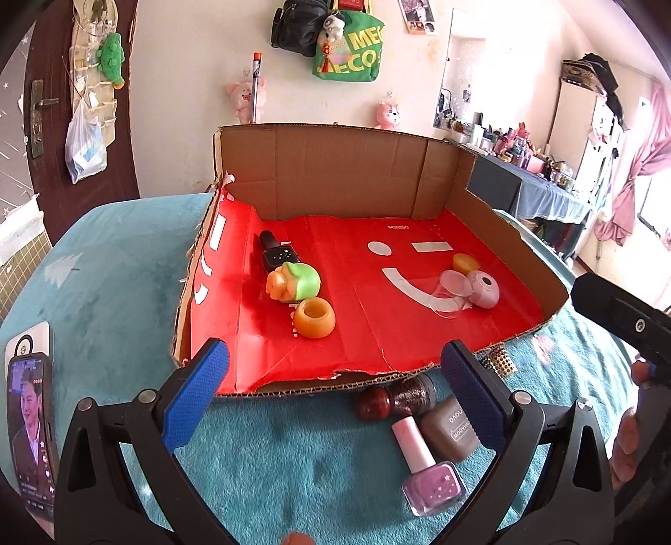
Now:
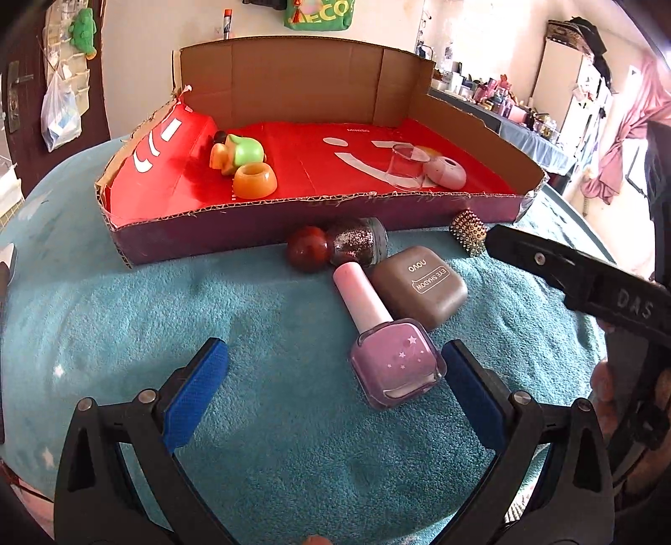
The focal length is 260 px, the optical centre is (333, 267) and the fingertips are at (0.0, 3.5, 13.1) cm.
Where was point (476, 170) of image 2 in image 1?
[507, 282]
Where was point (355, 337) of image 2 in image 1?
[406, 471]
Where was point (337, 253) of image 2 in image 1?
[396, 408]
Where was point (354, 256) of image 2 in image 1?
[410, 411]
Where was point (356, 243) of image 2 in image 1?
[412, 400]
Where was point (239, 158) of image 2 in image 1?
[299, 294]
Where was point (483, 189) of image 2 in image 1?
[514, 306]
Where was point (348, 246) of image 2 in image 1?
[405, 402]
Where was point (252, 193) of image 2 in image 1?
[314, 334]
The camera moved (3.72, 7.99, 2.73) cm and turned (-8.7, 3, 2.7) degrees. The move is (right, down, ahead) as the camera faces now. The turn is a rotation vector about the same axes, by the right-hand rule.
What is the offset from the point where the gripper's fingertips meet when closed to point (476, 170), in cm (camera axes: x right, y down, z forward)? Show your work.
Same point in image 1: (507, 282)
Lens distortion: too large to triangulate
Depth by eye ≈ 26.2 cm
Right of the camera ≈ 17.2 cm
Down from the camera ≈ -11.7 cm
From the fingertips = (right, down, depth) - fingertips = (17.2, -11.7, 26.2) - (0.0, 3.5, 13.1) = (17.2, -15.2, 13.1) cm
Is that point where the fingertips would close? no
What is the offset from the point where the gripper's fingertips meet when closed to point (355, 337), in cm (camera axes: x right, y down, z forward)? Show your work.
Same point in image 1: (406, 471)
Lens distortion: too large to triangulate
Depth by eye ≈ 12.5 cm
Right of the camera = (x - centre x) · depth / focal length = (355 - 333) · 12.5 / 260 = 1.1 cm
Down from the camera = (y - centre y) · depth / focal length = (337 - 267) · 12.5 / 260 = 3.4 cm
From the fingertips = (right, down, depth) - fingertips = (1.1, 3.4, 12.5) - (0.0, 3.5, 13.1) = (1.1, -0.1, -0.6) cm
Is that point where the fingertips would close? yes
